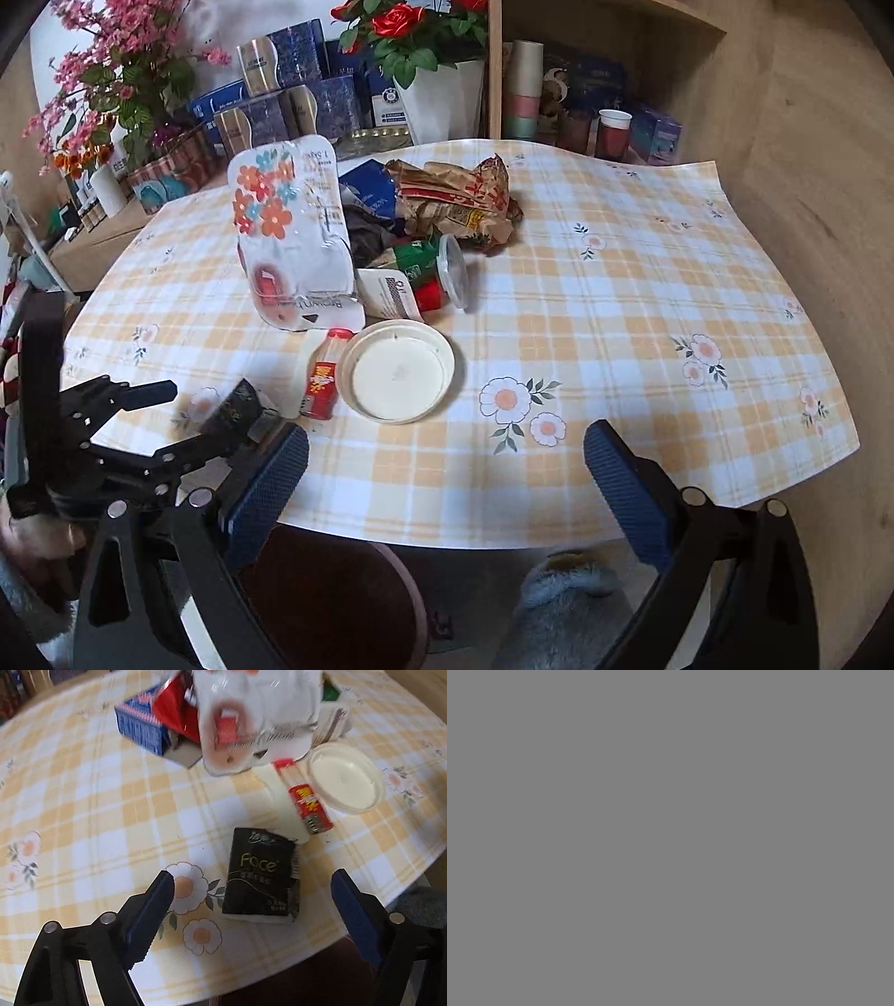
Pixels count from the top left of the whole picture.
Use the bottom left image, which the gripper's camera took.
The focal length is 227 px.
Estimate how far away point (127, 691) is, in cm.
30.2
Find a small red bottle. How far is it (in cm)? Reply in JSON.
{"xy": [309, 807], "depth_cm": 19.3}
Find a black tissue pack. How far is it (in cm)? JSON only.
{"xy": [261, 879], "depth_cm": 14.1}
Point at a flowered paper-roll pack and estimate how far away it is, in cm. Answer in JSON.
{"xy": [252, 676], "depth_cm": 15.4}
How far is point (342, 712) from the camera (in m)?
0.200
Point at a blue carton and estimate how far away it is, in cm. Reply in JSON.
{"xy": [140, 724], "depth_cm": 20.4}
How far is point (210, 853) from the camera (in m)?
0.169
